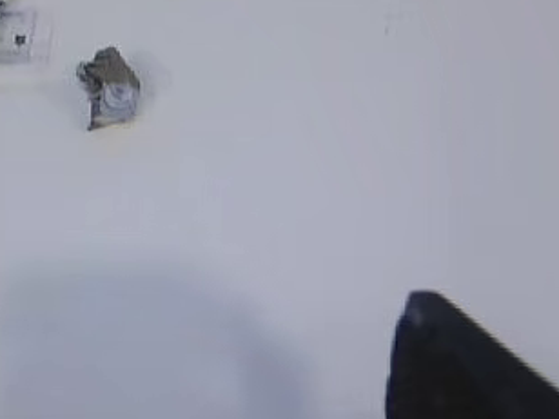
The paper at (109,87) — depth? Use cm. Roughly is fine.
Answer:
About 39 cm from the camera.
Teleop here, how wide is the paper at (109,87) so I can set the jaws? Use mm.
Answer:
26 mm
